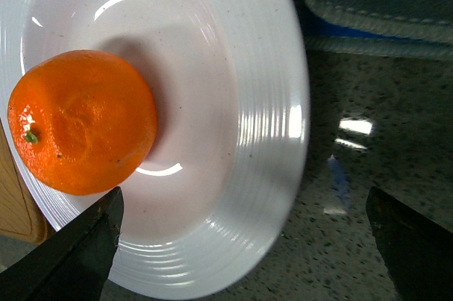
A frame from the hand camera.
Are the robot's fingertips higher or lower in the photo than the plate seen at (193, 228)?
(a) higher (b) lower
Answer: (a) higher
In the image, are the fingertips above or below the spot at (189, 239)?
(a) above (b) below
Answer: (a) above
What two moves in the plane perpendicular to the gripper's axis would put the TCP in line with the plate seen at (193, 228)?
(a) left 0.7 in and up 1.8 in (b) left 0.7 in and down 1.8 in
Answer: (b) left 0.7 in and down 1.8 in
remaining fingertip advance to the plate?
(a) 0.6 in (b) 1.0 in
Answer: (b) 1.0 in
